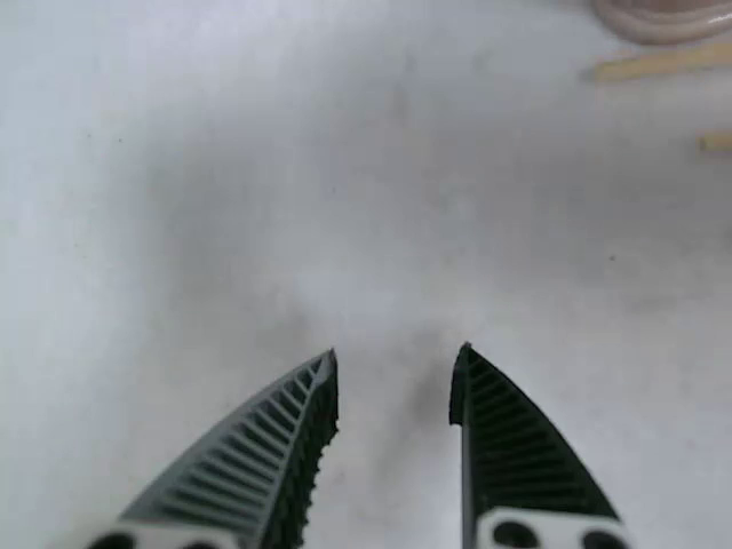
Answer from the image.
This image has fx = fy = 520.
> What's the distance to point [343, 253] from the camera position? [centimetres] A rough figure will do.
About 19 centimetres.
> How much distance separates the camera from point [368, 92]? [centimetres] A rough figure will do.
About 19 centimetres.
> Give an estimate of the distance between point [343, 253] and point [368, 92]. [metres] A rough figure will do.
About 0.06 metres.
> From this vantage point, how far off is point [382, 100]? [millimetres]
About 189 millimetres.
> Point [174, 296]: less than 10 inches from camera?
Yes.
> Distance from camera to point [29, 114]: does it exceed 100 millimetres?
Yes.
